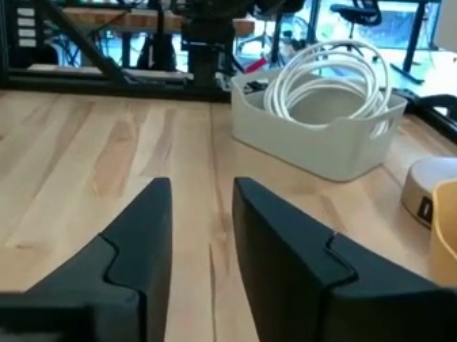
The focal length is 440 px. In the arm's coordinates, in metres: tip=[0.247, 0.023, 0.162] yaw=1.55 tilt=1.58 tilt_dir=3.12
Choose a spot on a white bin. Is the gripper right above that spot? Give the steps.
White bin: pixel (342, 149)
Spot straight below the gripper: below the image
Error right in the image ≈ 0.181 m
Error up in the image ≈ 0.353 m
Image right, in the arm's axes = (cos(yaw), sin(yaw)) = (cos(1.55), sin(1.55)) = (0.021, 1.000)
Image up, in the arm's axes = (-sin(yaw), cos(yaw)) = (-1.000, 0.021)
Move = error right × image right + error up × image up = 0.181 × (0.021, 1.000) + 0.353 × (-1.000, 0.021) = (-0.349, 0.188) m
Target = tip + move = (0.247, 0.023) + (-0.349, 0.188) = (-0.102, 0.211) m
Length of the move = √((-0.349)² + 0.188²) = 0.396 m
Lined up (within 0.02 m)? 0.396 ≥ 0.02, so no
